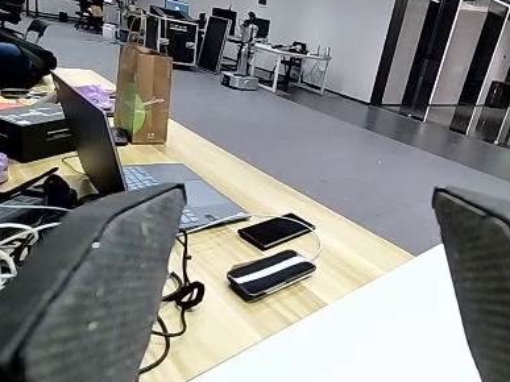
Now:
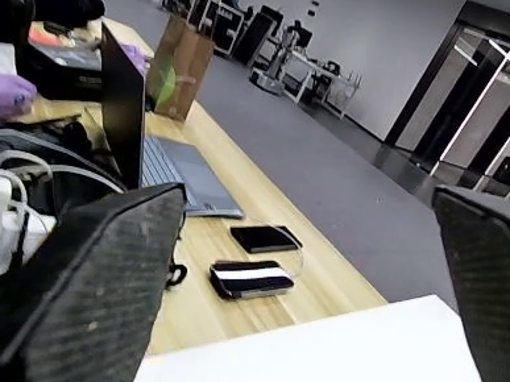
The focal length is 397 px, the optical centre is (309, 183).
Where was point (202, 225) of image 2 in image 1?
[208, 237]
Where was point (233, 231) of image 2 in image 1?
[242, 233]
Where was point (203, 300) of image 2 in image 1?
[228, 309]
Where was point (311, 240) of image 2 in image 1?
[323, 219]
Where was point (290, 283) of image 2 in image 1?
[312, 267]
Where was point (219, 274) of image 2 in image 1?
[238, 280]
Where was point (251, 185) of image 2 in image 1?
[247, 185]
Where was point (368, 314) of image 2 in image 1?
[398, 272]
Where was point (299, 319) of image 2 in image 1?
[330, 298]
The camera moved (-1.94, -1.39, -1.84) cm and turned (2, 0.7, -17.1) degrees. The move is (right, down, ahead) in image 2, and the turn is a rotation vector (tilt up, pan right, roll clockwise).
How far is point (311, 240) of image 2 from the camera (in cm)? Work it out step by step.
In image 1: (323, 219)
Lens distortion: small
Corrected for the turn = (323, 219) rotated by (-2, -0.7, 17.1) degrees = (305, 235)
Disparity in x = 305 - 311 = -6 px, too small to triangulate
Estimated depth ≈ 95.1 cm
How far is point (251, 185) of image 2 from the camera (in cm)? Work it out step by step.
In image 1: (247, 185)
Lens distortion: small
Corrected for the turn = (247, 185) rotated by (-2, -0.7, 17.1) degrees = (242, 180)
Disparity in x = 242 - 251 = -9 px, too small to triangulate
Estimated depth ≈ 106.9 cm
